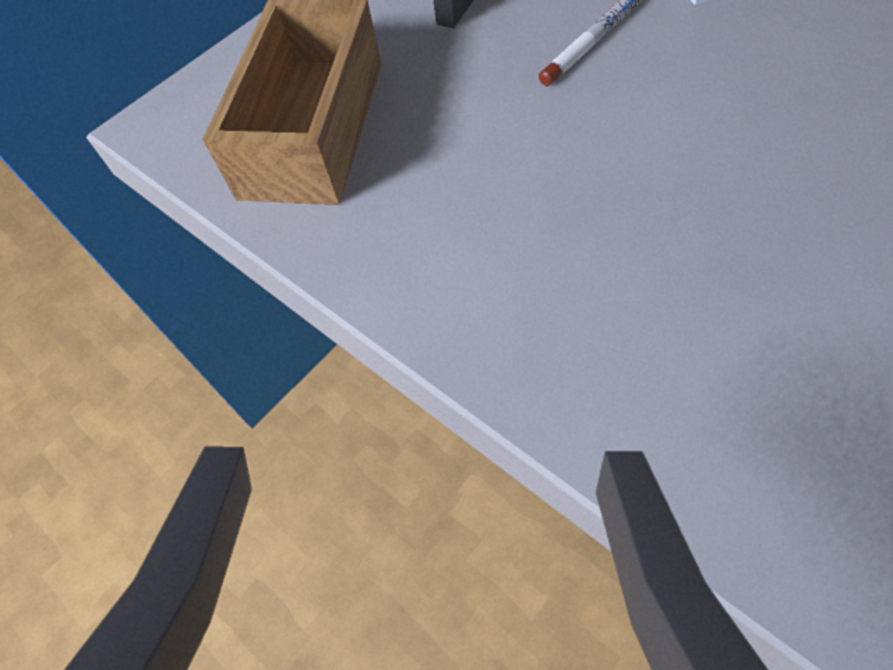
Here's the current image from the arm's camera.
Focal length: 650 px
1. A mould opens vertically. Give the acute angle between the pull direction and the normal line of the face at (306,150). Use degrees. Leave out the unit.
89
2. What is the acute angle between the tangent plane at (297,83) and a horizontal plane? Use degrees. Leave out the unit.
0
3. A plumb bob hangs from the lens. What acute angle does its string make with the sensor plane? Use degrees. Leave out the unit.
59
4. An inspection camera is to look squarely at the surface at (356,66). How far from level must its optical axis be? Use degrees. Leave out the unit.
0
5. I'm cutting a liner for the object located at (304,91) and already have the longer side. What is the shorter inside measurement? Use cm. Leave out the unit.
3.8
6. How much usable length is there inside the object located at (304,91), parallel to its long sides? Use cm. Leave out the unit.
8.4
